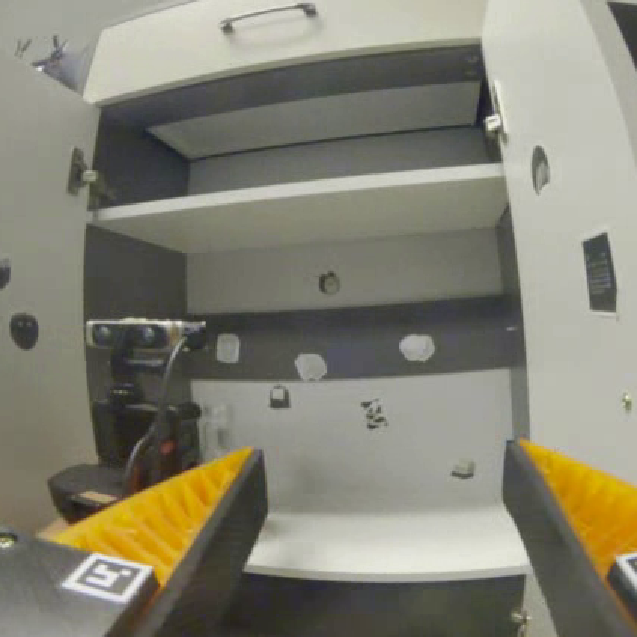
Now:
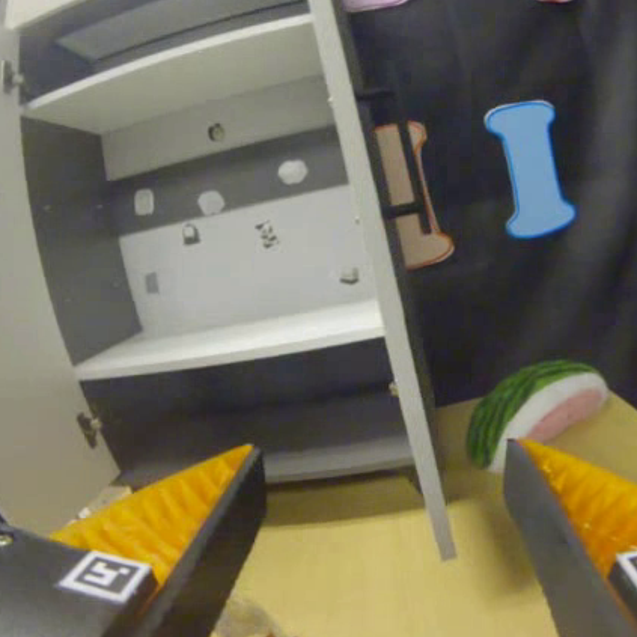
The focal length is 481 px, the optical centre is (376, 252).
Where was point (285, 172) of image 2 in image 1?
[408, 347]
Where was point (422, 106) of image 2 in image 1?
hidden
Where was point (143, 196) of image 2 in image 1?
[228, 341]
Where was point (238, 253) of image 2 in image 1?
[335, 429]
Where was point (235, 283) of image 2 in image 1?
[326, 461]
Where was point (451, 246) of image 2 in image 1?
hidden
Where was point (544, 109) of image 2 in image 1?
out of view
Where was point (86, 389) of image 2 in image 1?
hidden
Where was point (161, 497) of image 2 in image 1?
on the gripper
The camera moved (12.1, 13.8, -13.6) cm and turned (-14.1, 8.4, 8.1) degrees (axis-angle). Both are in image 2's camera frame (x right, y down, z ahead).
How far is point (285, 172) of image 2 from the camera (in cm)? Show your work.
Match in image 1: (408, 347)
Lens distortion: too large to triangulate
Depth ≈ 83.2 cm
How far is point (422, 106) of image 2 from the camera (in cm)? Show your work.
Match in image 1: hidden, so can't triangulate
Depth ≈ 90.1 cm
